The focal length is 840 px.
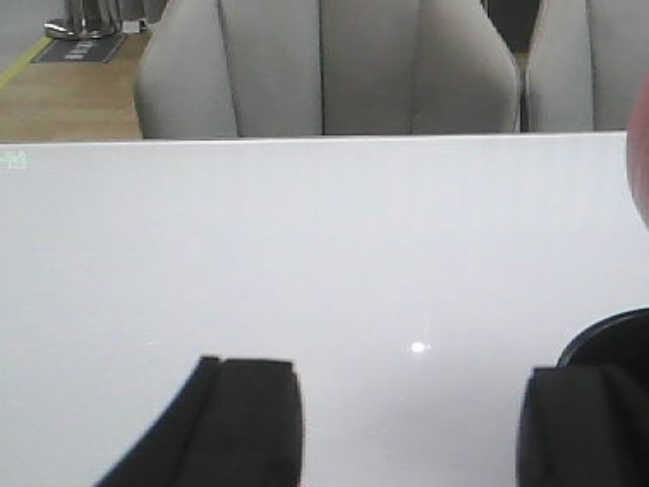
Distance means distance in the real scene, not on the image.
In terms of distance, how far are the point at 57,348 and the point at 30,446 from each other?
94mm

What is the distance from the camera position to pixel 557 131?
1.10 metres

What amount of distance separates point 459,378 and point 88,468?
8.80 inches

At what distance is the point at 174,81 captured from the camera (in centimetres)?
104.7

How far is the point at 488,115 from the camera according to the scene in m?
1.08

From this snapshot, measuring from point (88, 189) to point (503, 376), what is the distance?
0.44 meters

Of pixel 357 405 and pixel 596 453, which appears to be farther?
pixel 357 405

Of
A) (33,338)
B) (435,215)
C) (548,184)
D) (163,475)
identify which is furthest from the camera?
(548,184)

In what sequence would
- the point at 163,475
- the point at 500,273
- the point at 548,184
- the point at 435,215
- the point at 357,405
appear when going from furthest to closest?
the point at 548,184 > the point at 435,215 > the point at 500,273 > the point at 357,405 > the point at 163,475

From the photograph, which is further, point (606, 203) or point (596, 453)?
point (606, 203)

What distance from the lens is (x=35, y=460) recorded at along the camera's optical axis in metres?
0.49

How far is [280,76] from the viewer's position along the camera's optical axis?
1.14 metres

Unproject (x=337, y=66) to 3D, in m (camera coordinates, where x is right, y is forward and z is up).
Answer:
(0.018, 1.158, 0.245)

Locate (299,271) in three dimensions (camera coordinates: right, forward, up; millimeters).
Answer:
(-19, 660, -22)

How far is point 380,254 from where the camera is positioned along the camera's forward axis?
2.232 ft

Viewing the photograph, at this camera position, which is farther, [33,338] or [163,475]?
[33,338]

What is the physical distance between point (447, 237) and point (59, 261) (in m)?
0.31

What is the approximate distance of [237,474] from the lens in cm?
8.7

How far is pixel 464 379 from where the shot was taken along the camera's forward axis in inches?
21.07

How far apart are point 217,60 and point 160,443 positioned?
1042 millimetres

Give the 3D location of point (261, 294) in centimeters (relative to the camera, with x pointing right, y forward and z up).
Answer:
(-4.6, 63.4, -3.7)

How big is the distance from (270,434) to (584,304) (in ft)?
1.81

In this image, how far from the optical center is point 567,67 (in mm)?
1100
